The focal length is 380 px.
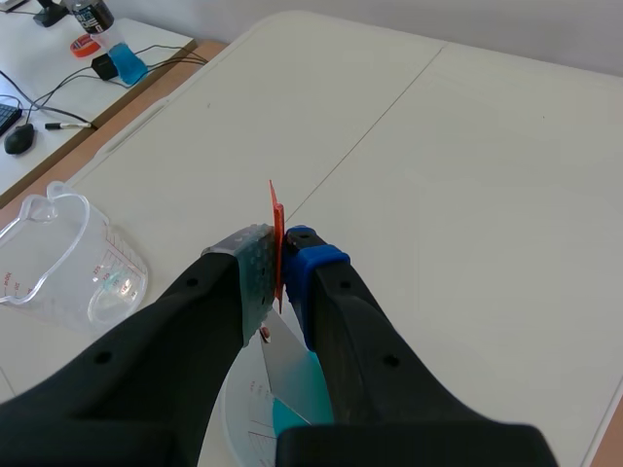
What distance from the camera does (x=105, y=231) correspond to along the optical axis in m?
0.278

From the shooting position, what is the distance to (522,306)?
25.9 centimetres

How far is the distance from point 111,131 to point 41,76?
17.19 inches

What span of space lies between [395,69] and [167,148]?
0.882 feet

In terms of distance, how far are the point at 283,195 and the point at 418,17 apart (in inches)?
16.18

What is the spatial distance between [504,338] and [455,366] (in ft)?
0.126

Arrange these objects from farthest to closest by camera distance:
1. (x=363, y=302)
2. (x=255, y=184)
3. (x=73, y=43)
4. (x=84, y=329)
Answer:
(x=73, y=43)
(x=255, y=184)
(x=84, y=329)
(x=363, y=302)

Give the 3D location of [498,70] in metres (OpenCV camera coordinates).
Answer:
(0.183, -0.162, 0.379)

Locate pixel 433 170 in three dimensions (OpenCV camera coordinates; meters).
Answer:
(0.102, -0.053, 0.334)

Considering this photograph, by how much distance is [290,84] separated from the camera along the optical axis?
0.444 m

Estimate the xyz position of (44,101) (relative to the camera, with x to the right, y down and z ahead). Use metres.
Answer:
(-0.715, -0.341, 0.985)

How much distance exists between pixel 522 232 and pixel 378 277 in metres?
0.114

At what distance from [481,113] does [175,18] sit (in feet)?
3.193

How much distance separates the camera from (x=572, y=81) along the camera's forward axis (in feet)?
1.151

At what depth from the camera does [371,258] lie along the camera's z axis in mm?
304

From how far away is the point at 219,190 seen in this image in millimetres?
379

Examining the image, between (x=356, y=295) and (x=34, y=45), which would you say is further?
(x=34, y=45)

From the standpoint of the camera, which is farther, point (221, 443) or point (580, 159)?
point (580, 159)

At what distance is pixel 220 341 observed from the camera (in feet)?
0.308

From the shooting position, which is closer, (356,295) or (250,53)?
(356,295)

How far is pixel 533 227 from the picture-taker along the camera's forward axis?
0.287 m

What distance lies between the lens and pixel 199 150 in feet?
1.369

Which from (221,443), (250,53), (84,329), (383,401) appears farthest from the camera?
(250,53)
